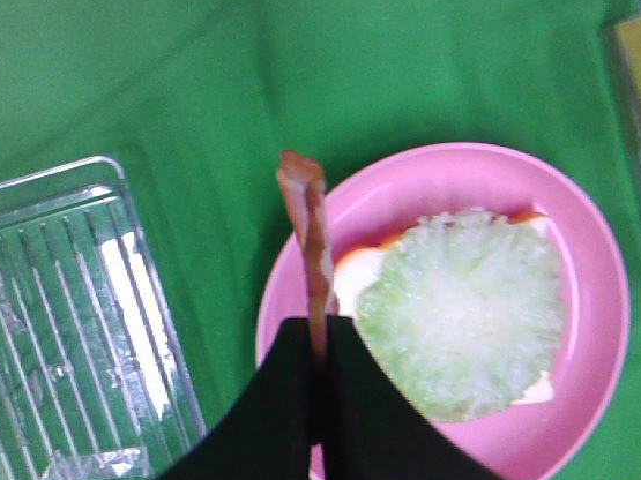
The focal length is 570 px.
(1) Given point (x=250, y=427) and point (x=507, y=44), return the one closer to the camera.
Solution: Point (x=250, y=427).
(2) What's the distance to point (x=74, y=195) from the camera position?
Solution: 29.1 centimetres.
(3) Please give distance of point (x=38, y=43) from point (x=507, y=44).
Solution: 25.3 centimetres.
(4) distance from camera to point (x=223, y=27)?
Solution: 29.6 centimetres.
(5) whats closer to the camera point (x=38, y=43) or point (x=606, y=57)
Solution: Point (x=38, y=43).
(6) How far is point (x=120, y=436) from where the picture was taken?
Solution: 31.2 centimetres.
